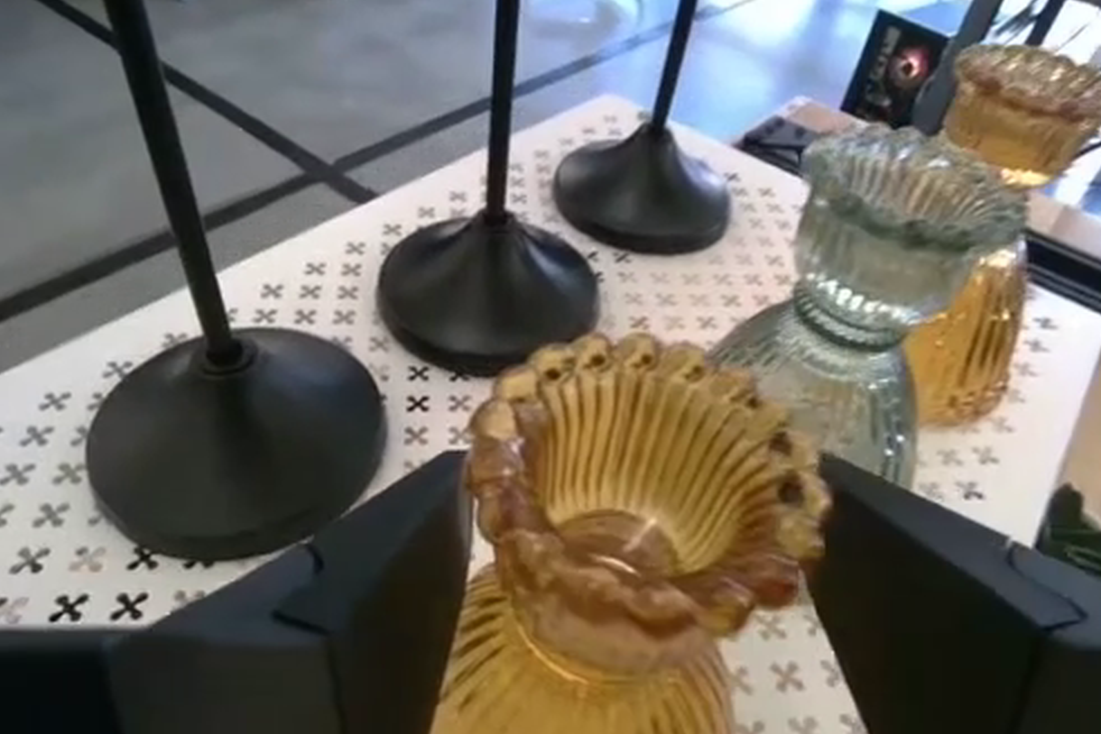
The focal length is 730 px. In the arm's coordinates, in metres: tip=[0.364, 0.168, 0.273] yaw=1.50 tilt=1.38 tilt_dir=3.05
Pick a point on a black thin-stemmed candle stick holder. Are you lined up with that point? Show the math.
Black thin-stemmed candle stick holder: at (238, 425)
Where the gripper would land if lowered vertically: (637, 490)
Offset right in the image ≈ -0.085 m
Offset up in the image ≈ 0.055 m
Image right, in the arm's axes = (cos(yaw), sin(yaw)) = (cos(1.50), sin(1.50)) = (0.071, 0.997)
Image up, in the arm's axes = (-sin(yaw), cos(yaw)) = (-0.997, 0.071)
Move = offset right × image right + offset up × image up = -0.085 × (0.071, 0.997) + 0.055 × (-0.997, 0.071) = (-0.061, -0.081) m
New position = tip + move = (0.364, 0.168) + (-0.061, -0.081) = (0.303, 0.087) m
Length of the move = √((-0.061)² + (-0.081)²) = 0.101 m
Lined up (within 0.02 m)? 0.101 ≥ 0.02, so no
